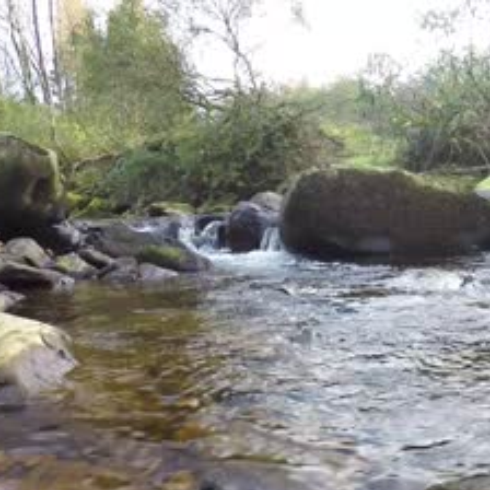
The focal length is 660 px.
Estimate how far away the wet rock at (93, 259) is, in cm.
626.6
